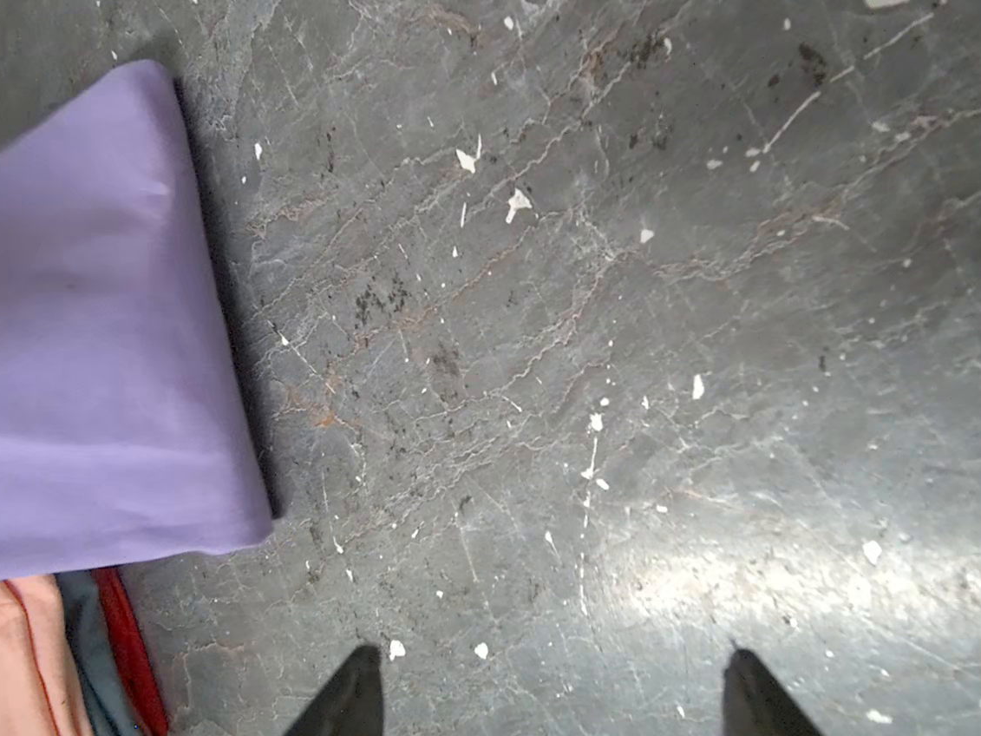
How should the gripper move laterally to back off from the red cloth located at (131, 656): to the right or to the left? Right
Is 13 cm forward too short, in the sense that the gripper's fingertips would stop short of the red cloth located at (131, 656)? Yes
